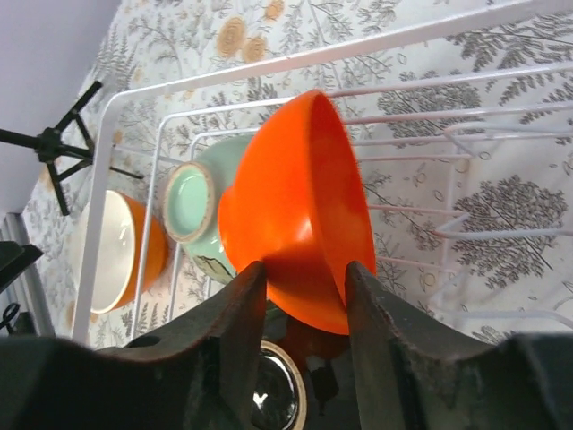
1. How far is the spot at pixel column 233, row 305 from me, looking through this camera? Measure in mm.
about 97 mm
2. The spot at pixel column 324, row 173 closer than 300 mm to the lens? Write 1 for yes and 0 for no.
1
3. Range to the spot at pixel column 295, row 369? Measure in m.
about 0.183 m
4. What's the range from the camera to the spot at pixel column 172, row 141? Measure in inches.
about 16.6 in
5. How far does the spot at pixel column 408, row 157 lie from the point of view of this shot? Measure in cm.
about 25.1 cm
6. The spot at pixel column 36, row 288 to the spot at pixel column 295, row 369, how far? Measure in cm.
about 56.9 cm
